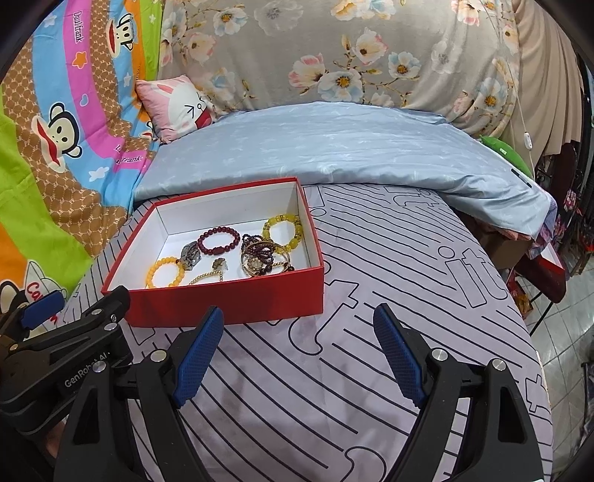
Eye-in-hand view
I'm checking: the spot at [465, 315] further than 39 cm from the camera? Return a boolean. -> False
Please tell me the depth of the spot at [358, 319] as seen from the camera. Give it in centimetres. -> About 21.5 cm.
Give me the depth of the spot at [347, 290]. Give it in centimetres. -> About 24.1 cm.
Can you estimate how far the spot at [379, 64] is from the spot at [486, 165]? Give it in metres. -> Looks like 0.703 m.
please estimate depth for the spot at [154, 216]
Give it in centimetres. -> The spot at [154, 216] sits about 30.2 cm away.
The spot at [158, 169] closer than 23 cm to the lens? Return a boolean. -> False
